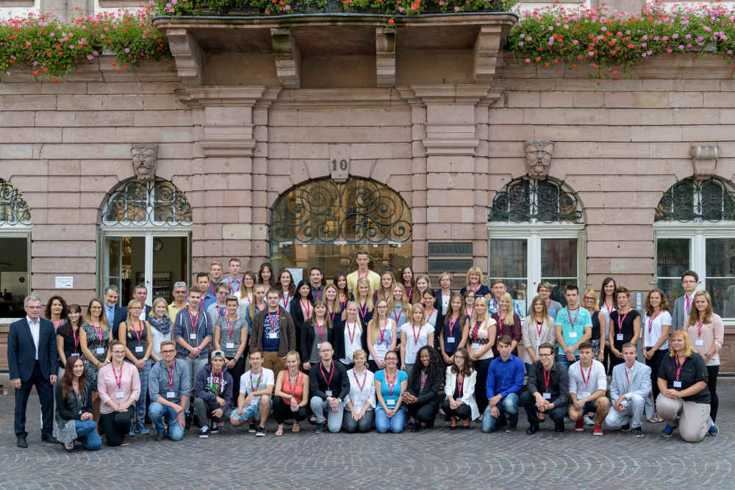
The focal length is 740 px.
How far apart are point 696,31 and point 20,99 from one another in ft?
42.8

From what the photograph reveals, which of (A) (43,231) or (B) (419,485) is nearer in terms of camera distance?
(B) (419,485)

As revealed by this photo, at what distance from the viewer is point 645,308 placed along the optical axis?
36.2 feet

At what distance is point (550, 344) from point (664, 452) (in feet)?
6.99

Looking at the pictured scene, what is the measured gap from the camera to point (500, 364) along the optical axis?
10289 millimetres

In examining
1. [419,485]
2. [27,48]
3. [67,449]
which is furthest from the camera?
[27,48]

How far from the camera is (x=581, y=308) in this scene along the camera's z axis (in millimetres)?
10984

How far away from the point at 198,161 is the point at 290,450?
727cm

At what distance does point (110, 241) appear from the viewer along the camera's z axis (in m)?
14.9

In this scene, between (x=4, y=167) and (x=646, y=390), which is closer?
(x=646, y=390)

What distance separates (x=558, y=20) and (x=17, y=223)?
37.2ft

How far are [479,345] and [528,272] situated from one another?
4361mm

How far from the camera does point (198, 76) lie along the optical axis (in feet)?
45.6

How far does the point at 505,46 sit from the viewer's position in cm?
1404

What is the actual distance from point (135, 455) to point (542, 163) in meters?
9.16

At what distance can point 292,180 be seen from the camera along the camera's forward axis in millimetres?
14477

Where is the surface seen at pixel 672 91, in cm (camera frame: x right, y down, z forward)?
(596, -300, 1437)

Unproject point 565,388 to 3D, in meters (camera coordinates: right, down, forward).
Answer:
(2.68, 1.94, 9.97)

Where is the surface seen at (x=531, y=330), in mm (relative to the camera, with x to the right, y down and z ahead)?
(2442, 1284, 11000)

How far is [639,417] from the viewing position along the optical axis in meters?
9.75

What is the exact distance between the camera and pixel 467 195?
46.5 feet

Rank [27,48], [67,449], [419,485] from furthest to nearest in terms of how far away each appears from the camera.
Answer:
[27,48], [67,449], [419,485]

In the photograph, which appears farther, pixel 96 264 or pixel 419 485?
pixel 96 264
